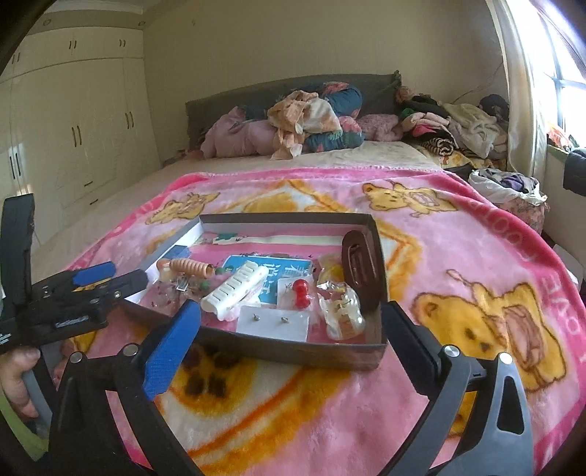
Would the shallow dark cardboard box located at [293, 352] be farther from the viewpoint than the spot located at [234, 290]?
no
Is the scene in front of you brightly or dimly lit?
Brightly lit
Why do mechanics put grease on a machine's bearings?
Grease reduces friction and wear between the moving parts.
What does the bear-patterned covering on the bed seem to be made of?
Soft, plush fabric
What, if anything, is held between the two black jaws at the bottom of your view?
Nothing is held between them.
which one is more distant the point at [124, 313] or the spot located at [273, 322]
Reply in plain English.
Probably the point at [124, 313].
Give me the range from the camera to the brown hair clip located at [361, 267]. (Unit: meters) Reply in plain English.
It's about 0.218 meters away.
